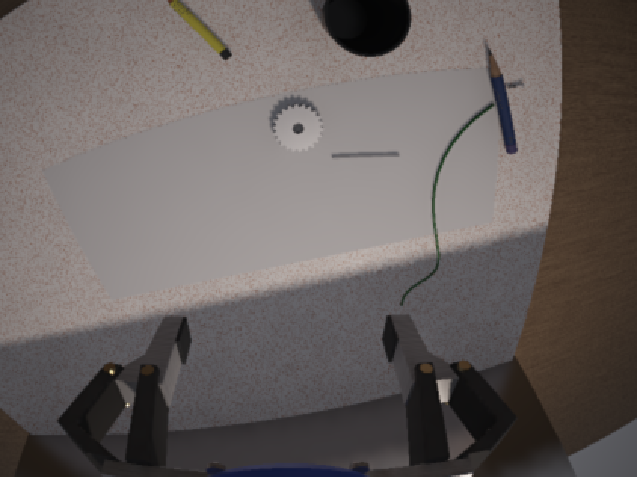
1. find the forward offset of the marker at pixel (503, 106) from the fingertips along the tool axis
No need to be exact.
30cm.
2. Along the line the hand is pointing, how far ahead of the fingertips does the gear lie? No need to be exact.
30cm.
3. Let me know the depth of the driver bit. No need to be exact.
42cm.
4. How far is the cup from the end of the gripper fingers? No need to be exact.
35cm.
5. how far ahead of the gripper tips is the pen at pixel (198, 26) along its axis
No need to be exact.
28cm.
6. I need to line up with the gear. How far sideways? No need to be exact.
1cm right.
